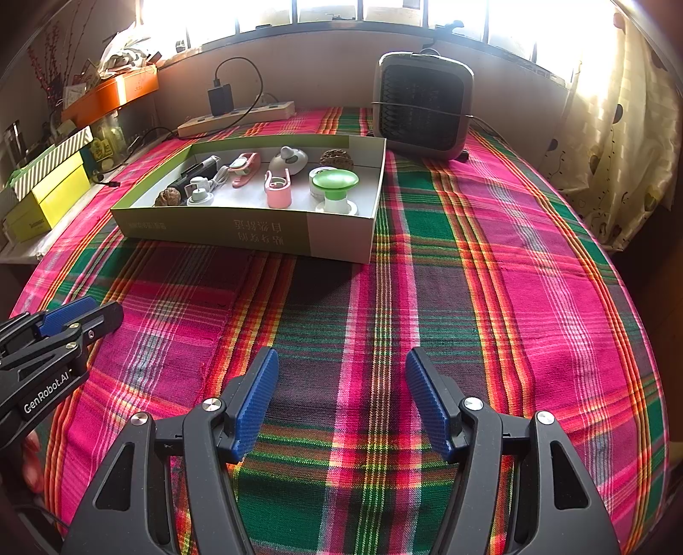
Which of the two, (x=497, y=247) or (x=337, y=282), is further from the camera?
(x=497, y=247)

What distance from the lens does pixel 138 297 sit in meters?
0.150

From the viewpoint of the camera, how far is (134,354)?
0.397ft

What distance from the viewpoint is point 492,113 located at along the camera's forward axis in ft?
1.432

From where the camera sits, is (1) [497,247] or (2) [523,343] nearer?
(2) [523,343]

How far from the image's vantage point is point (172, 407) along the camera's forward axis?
4.08 inches

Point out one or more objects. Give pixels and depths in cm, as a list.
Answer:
- green-capped stand (336, 188): 17.0 cm
- small heater (423, 107): 23.3 cm

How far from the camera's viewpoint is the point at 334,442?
99 millimetres

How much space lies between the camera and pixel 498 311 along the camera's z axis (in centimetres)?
14.1

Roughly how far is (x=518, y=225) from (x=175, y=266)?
0.296m

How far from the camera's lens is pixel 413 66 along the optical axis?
0.667 feet

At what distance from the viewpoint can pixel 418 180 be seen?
0.800ft

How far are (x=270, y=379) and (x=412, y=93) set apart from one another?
303mm

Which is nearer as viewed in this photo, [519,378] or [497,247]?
[519,378]

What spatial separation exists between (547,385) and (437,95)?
0.287m

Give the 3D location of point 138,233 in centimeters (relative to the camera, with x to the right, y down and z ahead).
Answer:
(-18.3, -4.9, 18.5)

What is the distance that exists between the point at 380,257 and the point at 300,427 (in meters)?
0.114

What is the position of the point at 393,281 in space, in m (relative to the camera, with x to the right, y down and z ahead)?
(0.033, -0.003, 0.157)
